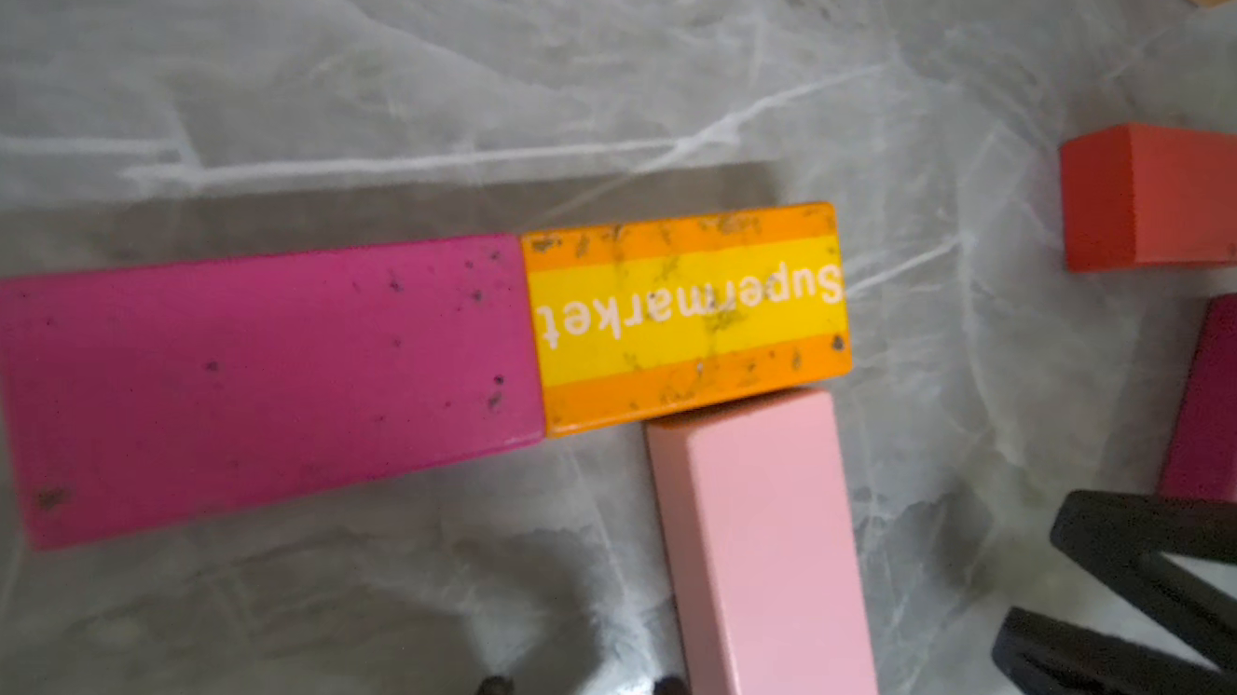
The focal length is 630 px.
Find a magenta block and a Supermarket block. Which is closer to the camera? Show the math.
Magenta block: at (259, 381), depth ≈ 7.6 cm
Supermarket block: at (686, 318), depth ≈ 9.7 cm
Comparison: 7.6 < 9.7
Answer: magenta block
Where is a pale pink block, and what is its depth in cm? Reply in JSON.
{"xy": [764, 587], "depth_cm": 10.2}
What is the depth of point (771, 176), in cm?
12.1
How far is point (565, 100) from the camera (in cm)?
10.6
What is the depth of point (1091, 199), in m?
0.146
